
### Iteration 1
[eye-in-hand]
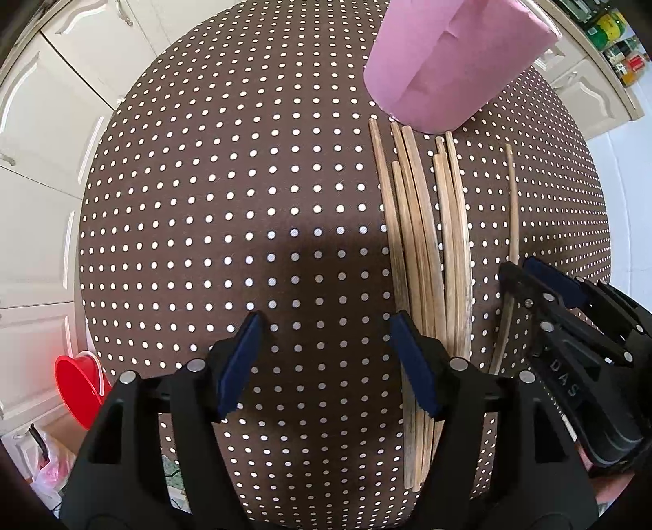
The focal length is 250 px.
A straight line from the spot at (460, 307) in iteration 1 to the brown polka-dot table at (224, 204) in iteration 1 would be 5.5in long.

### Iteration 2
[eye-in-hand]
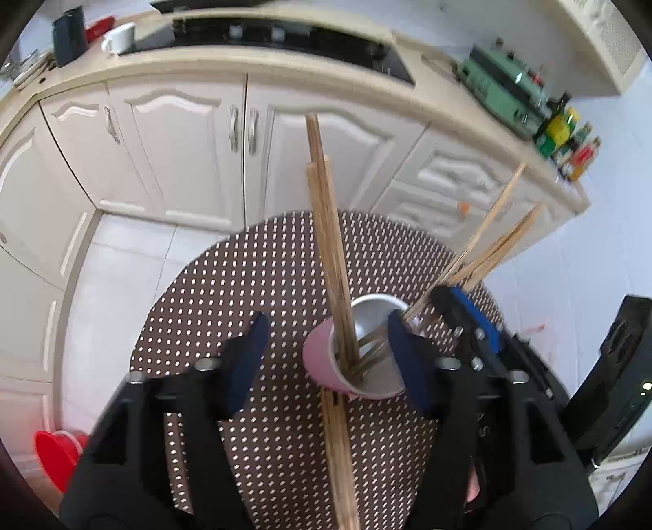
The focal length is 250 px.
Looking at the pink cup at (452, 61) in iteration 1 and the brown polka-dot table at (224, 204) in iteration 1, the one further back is the brown polka-dot table.
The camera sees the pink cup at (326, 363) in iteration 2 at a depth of 6.5in.
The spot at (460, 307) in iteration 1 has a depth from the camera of 4.9in.
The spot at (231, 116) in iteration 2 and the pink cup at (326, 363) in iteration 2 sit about 20.9in from each other.
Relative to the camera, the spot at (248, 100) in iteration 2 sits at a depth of 17.4in.
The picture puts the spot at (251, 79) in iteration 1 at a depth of 5.0in.
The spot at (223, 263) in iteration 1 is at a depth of 4.6in.
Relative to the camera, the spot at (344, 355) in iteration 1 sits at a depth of 4.7in.
